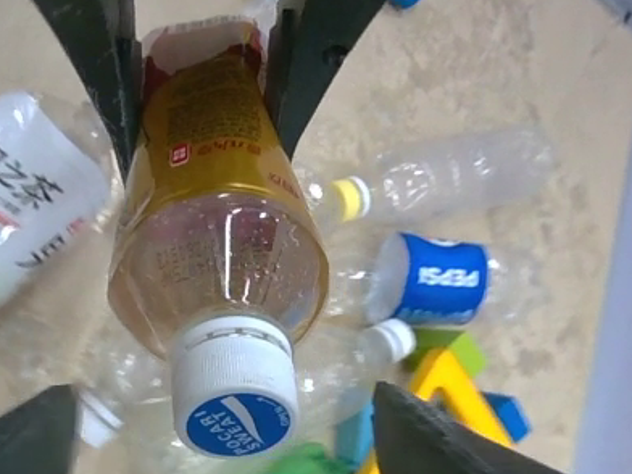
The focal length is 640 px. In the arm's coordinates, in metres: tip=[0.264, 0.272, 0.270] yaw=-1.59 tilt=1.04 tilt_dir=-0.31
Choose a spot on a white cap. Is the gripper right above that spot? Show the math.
White cap: at (234, 379)
Going straight down, the gripper lands at: (221, 400)
Error right in the image ≈ 0.000 m
Error up in the image ≈ 0.005 m
Image right, in the arm's axes = (cos(yaw), sin(yaw)) = (cos(-1.59), sin(-1.59)) = (-0.019, -1.000)
Image up, in the arm's axes = (-sin(yaw), cos(yaw)) = (1.000, -0.019)
Move = error right × image right + error up × image up = 0.000 × (-0.019, -1.000) + 0.005 × (1.000, -0.019) = (0.005, 0.000) m
Target = tip + move = (0.264, 0.272) + (0.005, 0.000) = (0.269, 0.272) m
Distance to move = √(0.005² + 0.000²) = 0.005 m
Lined up (within 0.02 m)? 0.005 < 0.02, so yes
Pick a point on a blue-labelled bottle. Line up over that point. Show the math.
Blue-labelled bottle: at (416, 281)
Going straight down, the gripper lands at: (221, 400)
Error right in the image ≈ 0.251 m
Error up in the image ≈ 0.078 m
Image right, in the arm's axes = (cos(yaw), sin(yaw)) = (cos(-1.59), sin(-1.59)) = (-0.019, -1.000)
Image up, in the arm's axes = (-sin(yaw), cos(yaw)) = (1.000, -0.019)
Move = error right × image right + error up × image up = 0.251 × (-0.019, -1.000) + 0.078 × (1.000, -0.019) = (0.073, -0.252) m
Target = tip + move = (0.264, 0.272) + (0.073, -0.252) = (0.337, 0.020) m
Distance to move = √(0.073² + (-0.252)²) = 0.262 m
Lined up before moving (within 0.02 m)? 0.262 ≥ 0.02, so no
